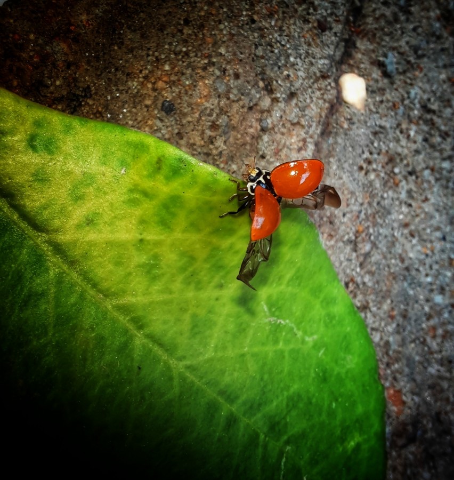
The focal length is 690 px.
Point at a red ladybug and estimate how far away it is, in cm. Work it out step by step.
Pixel: (271, 200)
Edges: (237, 278), (314, 159)
Size in the image = √((314 - 237)² + (278 - 159)²) = 142 px
Real size ≈ 1.2 cm
Distance = focal length · real size / size in the image = 690 · 1.2 / 142 = 5.8 cm
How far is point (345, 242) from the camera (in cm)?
6.8
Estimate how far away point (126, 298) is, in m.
0.049
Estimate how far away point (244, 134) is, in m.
0.059
